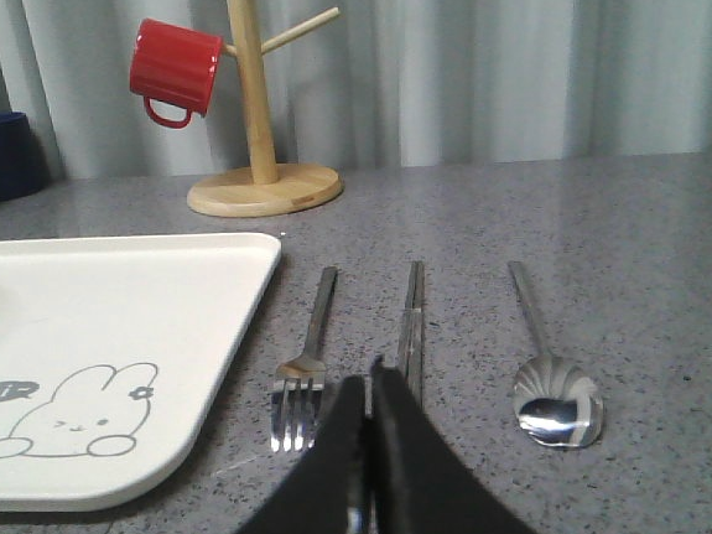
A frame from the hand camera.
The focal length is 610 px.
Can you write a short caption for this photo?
Cutlery and a white tray laid out on a speckled grey surface, with a wooden mug stand behind.
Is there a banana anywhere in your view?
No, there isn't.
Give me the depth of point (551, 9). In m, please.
0.593
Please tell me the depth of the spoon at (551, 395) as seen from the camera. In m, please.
0.267
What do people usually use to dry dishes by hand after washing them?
A dish towel.
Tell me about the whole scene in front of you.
I see a speckled grey surface with a fork, a spoon and another slim utensil laid out beside a white tray with a cartoon drawing on it. Behind them, a red mug hangs from a wooden stand, and there is a pale, ridged backdrop. My dark gripper shows at the bottom of the view.
